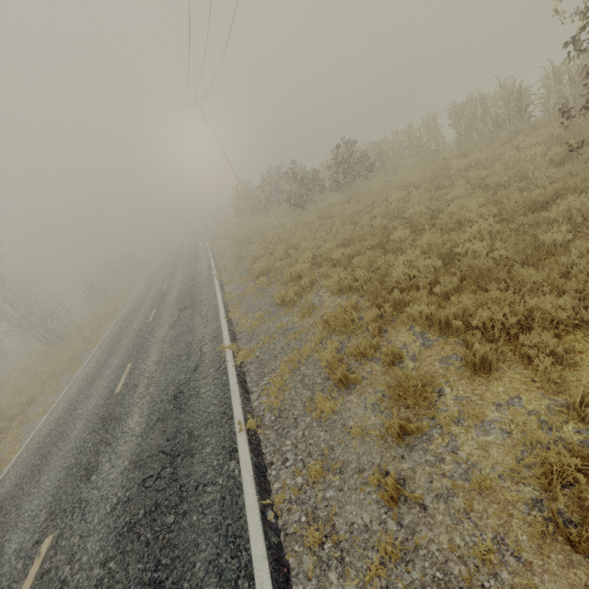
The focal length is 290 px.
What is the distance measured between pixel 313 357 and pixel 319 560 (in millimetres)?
3262

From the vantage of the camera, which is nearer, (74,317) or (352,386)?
(352,386)

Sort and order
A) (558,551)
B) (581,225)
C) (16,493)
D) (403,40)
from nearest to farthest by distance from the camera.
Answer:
(558,551) → (581,225) → (16,493) → (403,40)

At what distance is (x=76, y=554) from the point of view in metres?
4.36

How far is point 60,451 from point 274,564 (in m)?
7.19

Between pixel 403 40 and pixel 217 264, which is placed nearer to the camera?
pixel 217 264

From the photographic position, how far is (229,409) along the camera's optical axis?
560 cm

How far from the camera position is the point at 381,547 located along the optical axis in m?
2.81

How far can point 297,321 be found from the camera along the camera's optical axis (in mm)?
7512

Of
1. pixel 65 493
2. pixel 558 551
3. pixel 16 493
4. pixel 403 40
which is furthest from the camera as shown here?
pixel 403 40

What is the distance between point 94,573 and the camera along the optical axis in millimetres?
3941

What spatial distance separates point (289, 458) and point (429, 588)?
2.13 meters

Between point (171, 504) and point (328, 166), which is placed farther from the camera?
point (328, 166)

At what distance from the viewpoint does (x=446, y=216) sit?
7562 mm

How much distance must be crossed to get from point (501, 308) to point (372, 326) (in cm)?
200

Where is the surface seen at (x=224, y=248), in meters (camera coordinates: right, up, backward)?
(-5.54, 3.66, -23.17)

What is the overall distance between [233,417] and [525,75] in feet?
109

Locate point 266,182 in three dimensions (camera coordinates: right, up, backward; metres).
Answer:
(-2.38, 9.46, -24.92)

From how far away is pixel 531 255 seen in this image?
16.7 ft

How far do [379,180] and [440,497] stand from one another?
14.2 meters

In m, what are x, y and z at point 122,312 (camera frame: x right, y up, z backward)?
(-11.97, -1.25, -20.55)

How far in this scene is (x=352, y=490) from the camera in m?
3.47
